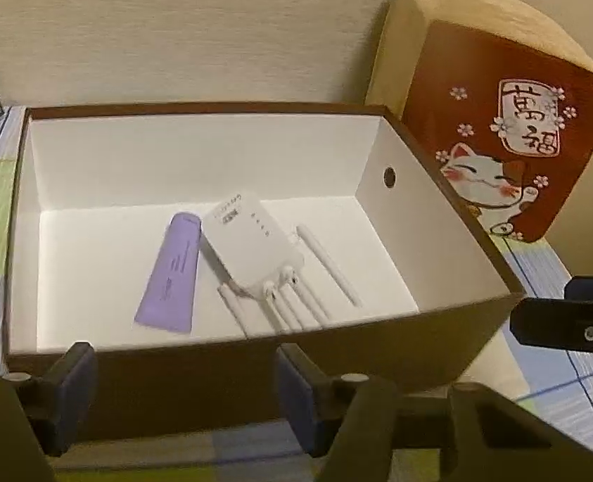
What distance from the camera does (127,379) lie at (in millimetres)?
268

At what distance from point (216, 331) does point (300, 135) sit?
203 mm

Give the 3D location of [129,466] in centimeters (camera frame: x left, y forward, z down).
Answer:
(10.7, 31.9, 15.4)

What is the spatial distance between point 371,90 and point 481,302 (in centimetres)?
39.1

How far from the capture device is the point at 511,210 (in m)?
0.574

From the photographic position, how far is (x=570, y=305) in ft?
0.617

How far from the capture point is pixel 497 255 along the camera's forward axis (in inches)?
15.07

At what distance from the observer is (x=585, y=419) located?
436mm

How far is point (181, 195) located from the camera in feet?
1.657

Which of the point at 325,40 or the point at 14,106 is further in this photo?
the point at 325,40

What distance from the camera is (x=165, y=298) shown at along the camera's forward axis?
1.354 feet

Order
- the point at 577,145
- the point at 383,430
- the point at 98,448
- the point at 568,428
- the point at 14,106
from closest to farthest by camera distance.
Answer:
1. the point at 383,430
2. the point at 98,448
3. the point at 568,428
4. the point at 577,145
5. the point at 14,106

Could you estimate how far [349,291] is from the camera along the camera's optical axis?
0.478 metres

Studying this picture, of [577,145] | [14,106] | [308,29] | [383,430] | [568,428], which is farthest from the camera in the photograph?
[308,29]

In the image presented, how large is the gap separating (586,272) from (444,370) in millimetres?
1189

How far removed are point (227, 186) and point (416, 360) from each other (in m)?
0.257

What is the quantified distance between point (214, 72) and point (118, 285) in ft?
1.118

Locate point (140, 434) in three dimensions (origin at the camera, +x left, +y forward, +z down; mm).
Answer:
(102, 328, 133)

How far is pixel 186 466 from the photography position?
331 millimetres

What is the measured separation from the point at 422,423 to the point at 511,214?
1.769 feet

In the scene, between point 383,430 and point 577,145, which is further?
point 577,145

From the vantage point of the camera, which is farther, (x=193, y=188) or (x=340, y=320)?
(x=193, y=188)

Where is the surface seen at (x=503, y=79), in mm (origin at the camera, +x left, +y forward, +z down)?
(-211, 477, -155)
